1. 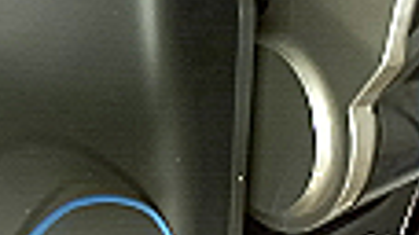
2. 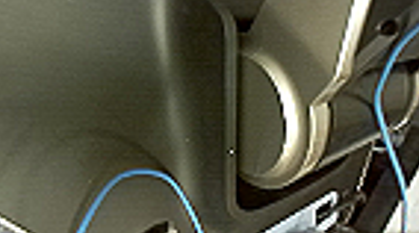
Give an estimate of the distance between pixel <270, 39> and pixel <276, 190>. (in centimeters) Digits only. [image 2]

16.9

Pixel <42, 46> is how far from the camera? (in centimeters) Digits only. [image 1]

16.3

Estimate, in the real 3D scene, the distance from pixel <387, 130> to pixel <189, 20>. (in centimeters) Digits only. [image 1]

11.5

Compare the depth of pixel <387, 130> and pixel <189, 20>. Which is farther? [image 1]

pixel <189, 20>

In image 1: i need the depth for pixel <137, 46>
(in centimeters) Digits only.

18.5

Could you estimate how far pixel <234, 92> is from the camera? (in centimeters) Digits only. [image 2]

19.9

